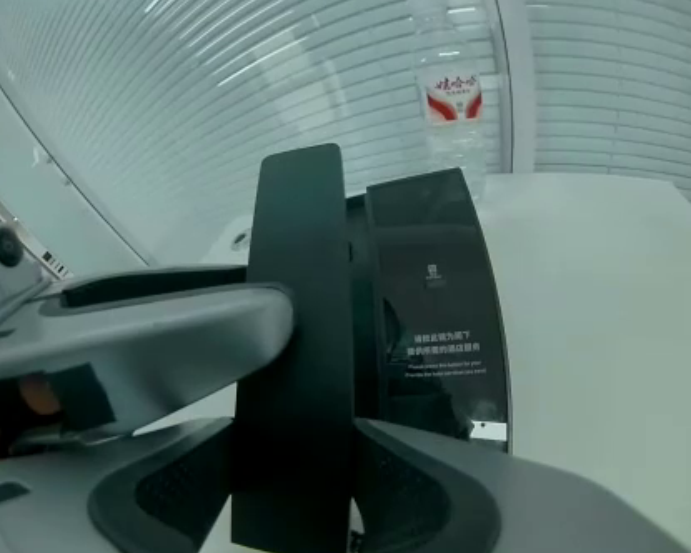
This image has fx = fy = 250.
direct distance the spot at column 457, row 165–the spot at column 497, row 170 (centimeters) = 18.4
camera range to the handset at column 297, row 348 (centimeters) = 9.2
the spot at column 465, row 119 camera range (centimeters) = 20.8
